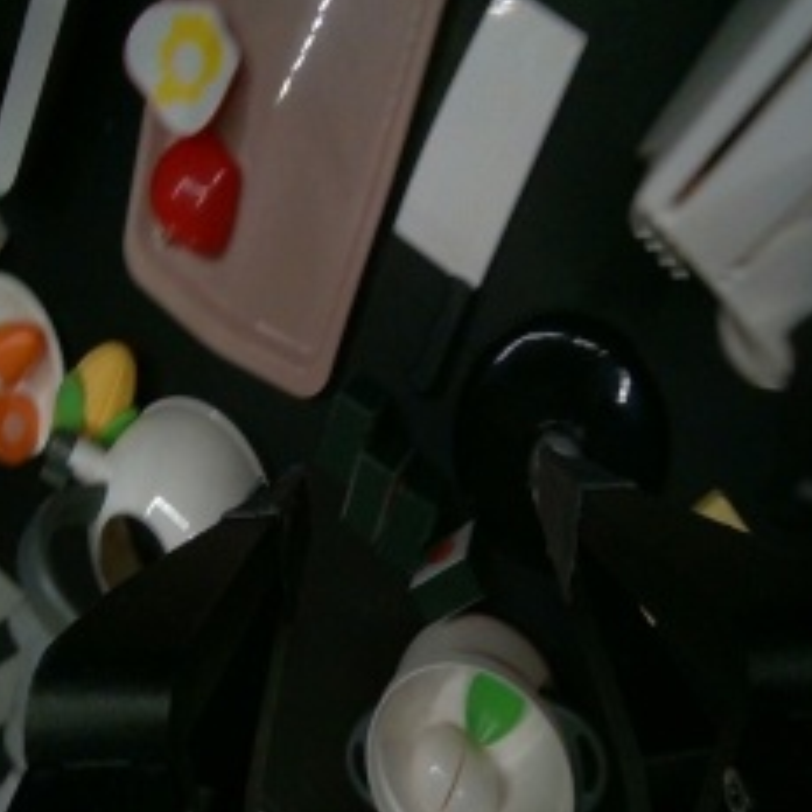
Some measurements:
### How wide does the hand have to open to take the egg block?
Approximately 55 millimetres.

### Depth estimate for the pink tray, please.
About 321 millimetres from the camera.

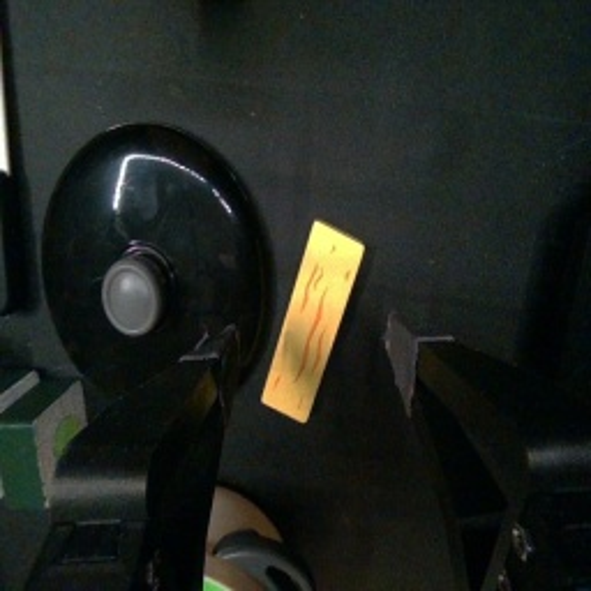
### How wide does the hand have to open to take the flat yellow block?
Approximately 25 millimetres.

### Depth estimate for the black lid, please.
About 155 millimetres from the camera.

